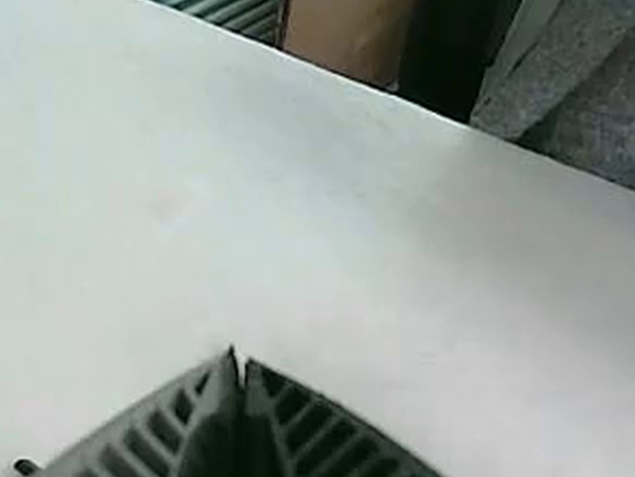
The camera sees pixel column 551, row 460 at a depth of 309 millimetres.
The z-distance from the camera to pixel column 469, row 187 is 435 millimetres.
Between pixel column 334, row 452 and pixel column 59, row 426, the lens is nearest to pixel column 334, row 452.
